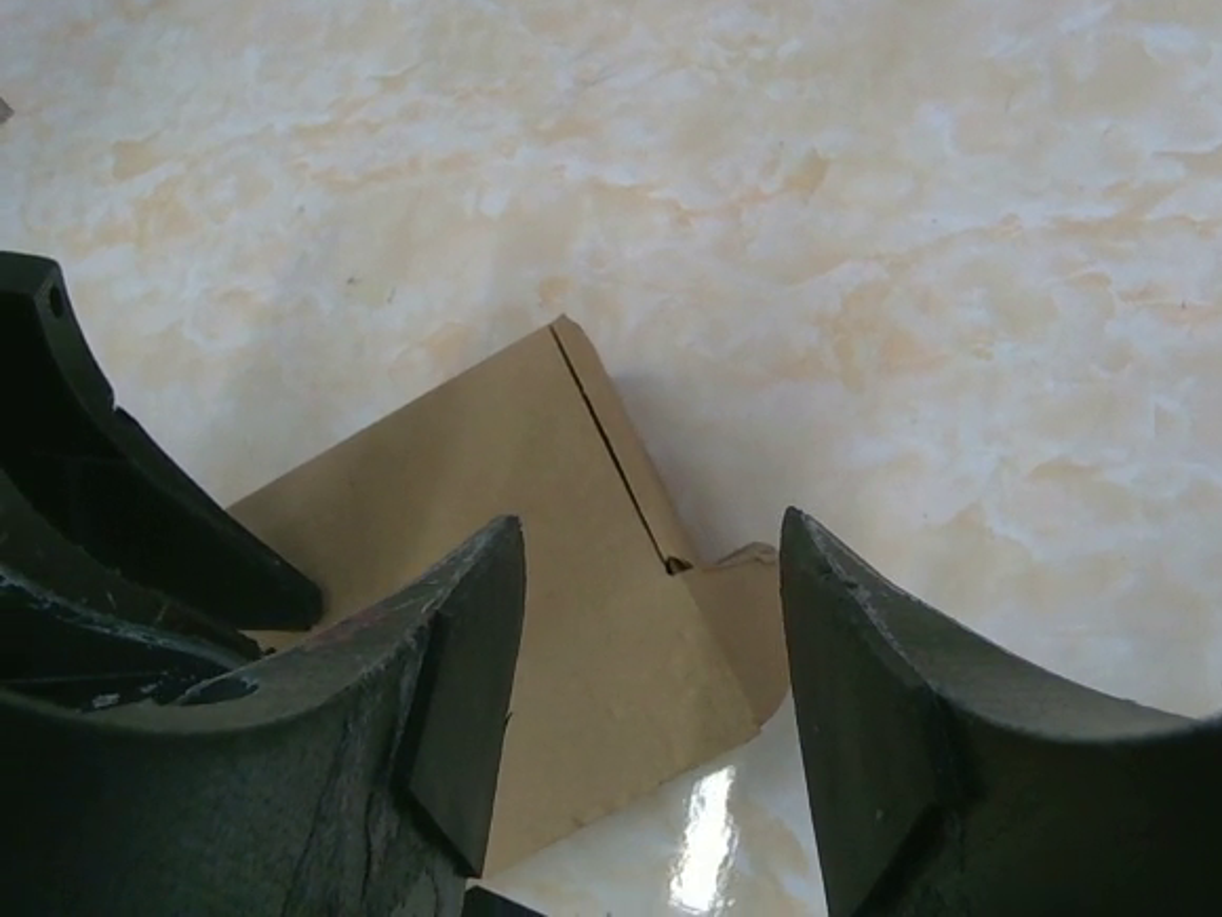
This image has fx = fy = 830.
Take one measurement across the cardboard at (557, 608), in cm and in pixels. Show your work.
Physical span ≈ 13.9 cm
Endpoints: (411, 404), (675, 774)
Span in pixels = sqrt((675 - 411)^2 + (774 - 404)^2) = 455 px
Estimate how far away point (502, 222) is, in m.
0.353
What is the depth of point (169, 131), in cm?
42.5
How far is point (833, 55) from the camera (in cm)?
34.3
